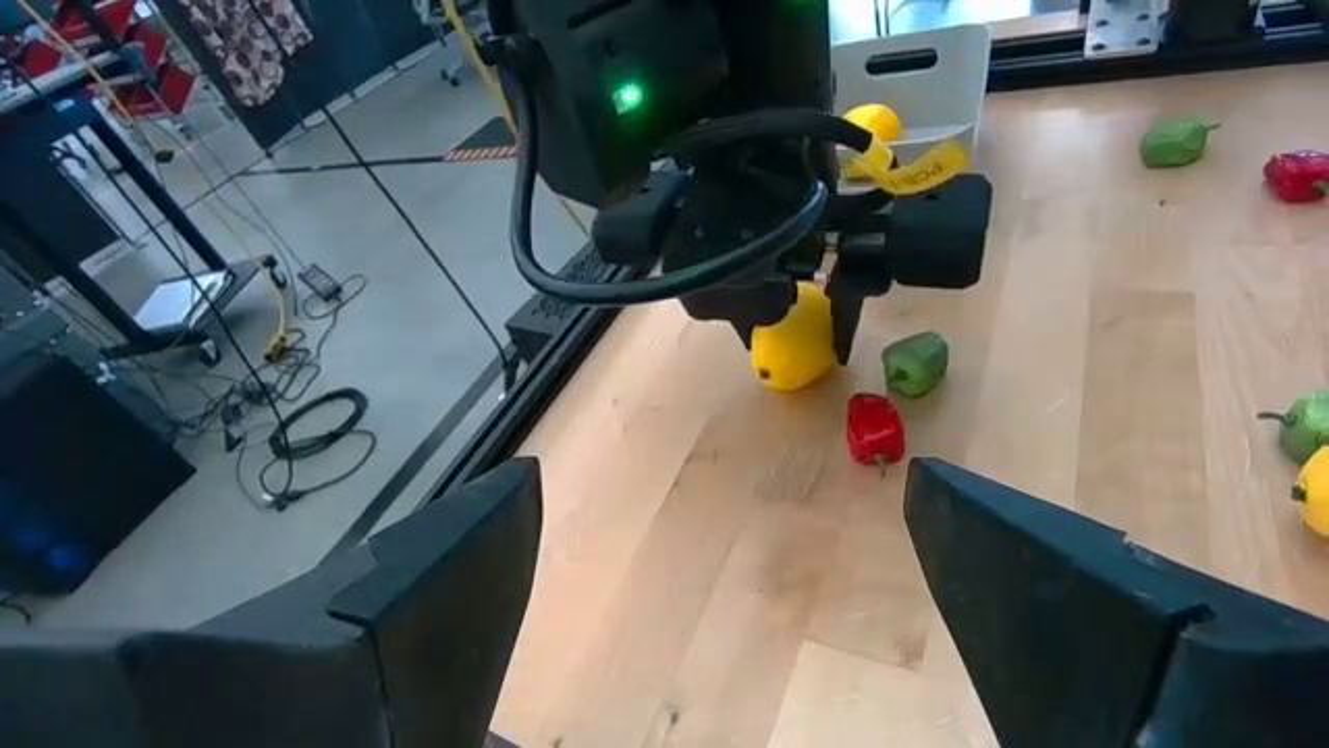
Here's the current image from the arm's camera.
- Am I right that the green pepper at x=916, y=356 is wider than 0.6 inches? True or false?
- true
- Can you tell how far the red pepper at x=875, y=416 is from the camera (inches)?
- 13.1 inches
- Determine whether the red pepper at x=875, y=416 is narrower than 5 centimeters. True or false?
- true
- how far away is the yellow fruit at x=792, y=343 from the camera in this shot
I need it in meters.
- 0.366 meters
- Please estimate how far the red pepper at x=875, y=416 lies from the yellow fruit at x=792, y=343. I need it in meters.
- 0.061 meters
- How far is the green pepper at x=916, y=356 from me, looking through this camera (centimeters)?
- 35.6 centimeters
